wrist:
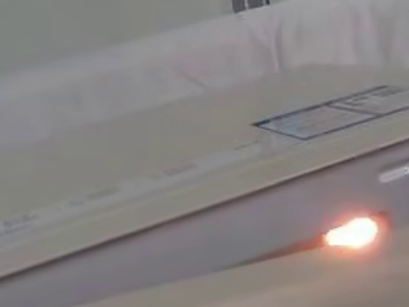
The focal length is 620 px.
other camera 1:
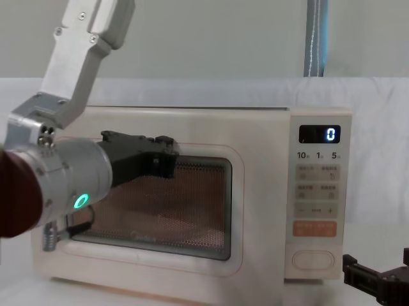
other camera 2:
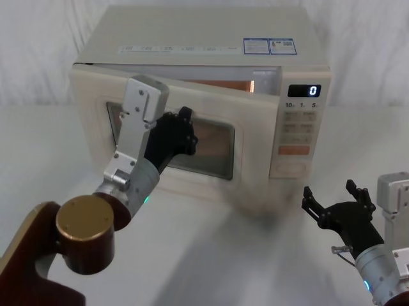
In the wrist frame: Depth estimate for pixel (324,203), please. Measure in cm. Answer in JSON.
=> {"estimate_cm": 24.8}
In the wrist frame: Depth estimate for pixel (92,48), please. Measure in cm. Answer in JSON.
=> {"estimate_cm": 79.8}
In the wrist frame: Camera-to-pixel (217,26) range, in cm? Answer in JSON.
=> {"estimate_cm": 59.0}
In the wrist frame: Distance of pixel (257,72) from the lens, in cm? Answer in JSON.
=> {"estimate_cm": 59.7}
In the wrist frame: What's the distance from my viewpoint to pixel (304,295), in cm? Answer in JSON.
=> {"estimate_cm": 16.6}
